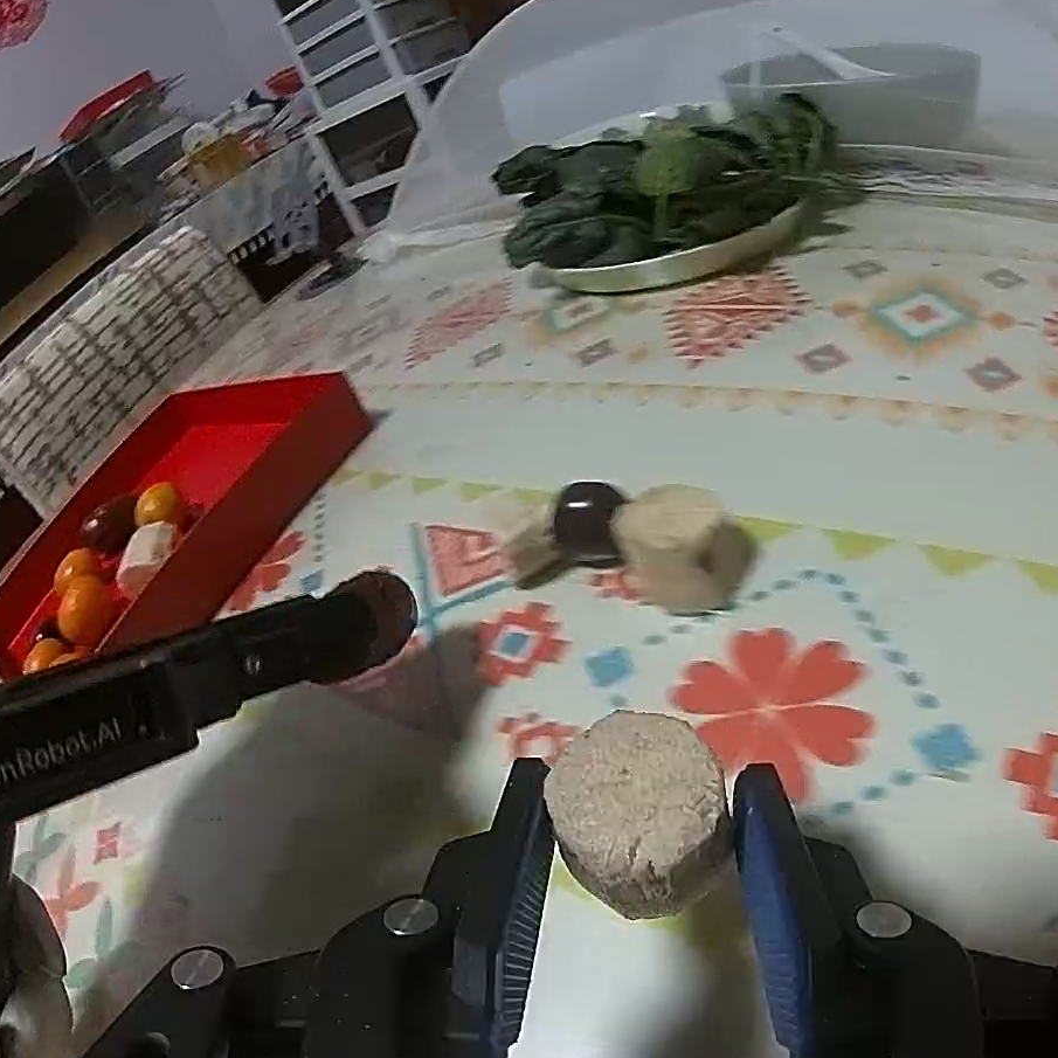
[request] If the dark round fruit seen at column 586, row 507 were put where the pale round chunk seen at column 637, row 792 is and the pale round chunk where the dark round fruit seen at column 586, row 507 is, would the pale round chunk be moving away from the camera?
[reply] yes
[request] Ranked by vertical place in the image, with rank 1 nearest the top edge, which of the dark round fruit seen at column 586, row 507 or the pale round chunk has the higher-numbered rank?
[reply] the pale round chunk
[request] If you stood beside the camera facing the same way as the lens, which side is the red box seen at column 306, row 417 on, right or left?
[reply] left
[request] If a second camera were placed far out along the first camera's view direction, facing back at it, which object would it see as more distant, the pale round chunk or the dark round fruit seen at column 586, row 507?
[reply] the pale round chunk
